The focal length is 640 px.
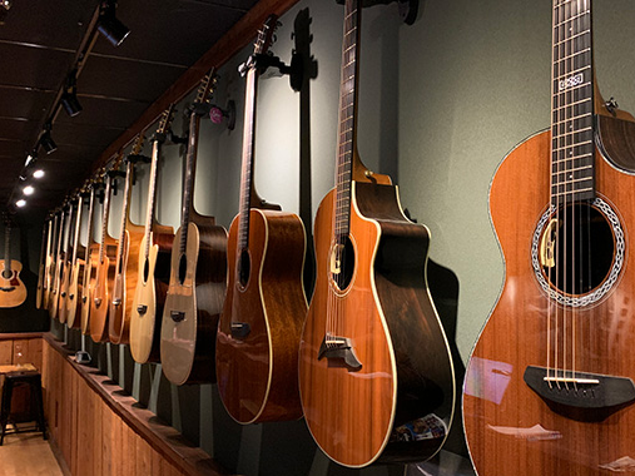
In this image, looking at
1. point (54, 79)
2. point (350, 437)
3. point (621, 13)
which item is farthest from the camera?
point (54, 79)

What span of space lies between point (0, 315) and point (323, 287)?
7591 mm

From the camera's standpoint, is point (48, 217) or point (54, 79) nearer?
point (54, 79)

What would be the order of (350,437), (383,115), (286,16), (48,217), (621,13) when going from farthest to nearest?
(48,217)
(286,16)
(383,115)
(350,437)
(621,13)

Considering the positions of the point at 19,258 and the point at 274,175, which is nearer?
the point at 274,175

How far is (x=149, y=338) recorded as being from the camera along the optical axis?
8.77 feet

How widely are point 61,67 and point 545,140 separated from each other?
2.78m

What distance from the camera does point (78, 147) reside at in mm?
4917

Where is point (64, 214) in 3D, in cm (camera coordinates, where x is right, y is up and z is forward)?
(-253, 23, 640)

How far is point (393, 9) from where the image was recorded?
1.66 m

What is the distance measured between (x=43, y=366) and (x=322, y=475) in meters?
6.66

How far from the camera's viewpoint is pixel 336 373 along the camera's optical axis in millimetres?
1408

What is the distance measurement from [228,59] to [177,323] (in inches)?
46.2

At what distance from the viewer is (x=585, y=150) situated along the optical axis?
0.87m

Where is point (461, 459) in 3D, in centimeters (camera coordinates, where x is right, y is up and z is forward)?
(30, -45, 132)

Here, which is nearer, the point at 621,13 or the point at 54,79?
the point at 621,13

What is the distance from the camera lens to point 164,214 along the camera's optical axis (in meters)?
3.72

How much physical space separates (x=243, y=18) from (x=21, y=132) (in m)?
2.55

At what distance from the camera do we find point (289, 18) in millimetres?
2283

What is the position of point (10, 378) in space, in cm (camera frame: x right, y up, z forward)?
(-316, -145, 659)

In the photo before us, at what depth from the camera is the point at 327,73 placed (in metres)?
2.02

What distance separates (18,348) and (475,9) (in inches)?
300

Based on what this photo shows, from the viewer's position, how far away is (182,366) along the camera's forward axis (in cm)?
232
